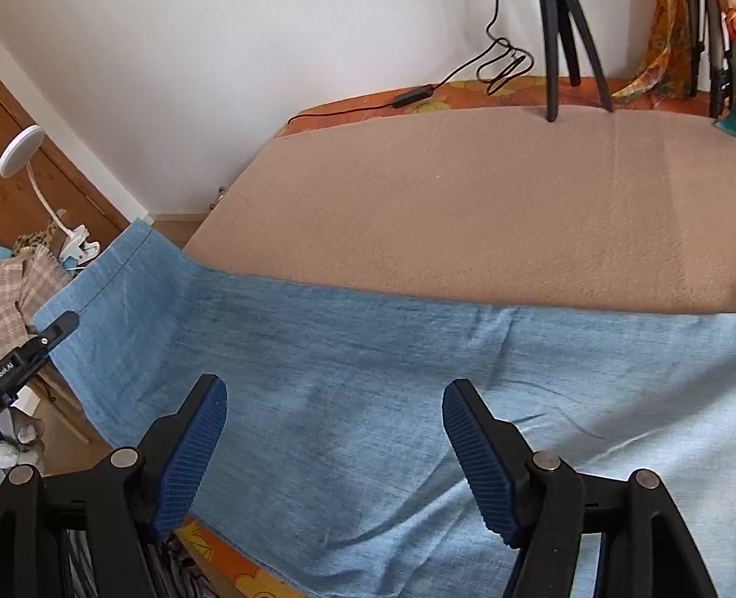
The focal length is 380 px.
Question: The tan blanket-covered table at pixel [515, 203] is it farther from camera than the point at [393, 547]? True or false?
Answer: true

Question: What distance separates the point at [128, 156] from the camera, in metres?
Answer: roughly 1.133 m

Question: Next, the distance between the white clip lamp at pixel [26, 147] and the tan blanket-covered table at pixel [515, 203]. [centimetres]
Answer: roughly 65.8 cm

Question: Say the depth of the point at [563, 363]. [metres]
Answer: roughly 0.219 m

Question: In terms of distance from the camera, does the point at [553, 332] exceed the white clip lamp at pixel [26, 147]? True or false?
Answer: false

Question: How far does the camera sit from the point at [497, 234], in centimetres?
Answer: roughly 30.8 cm

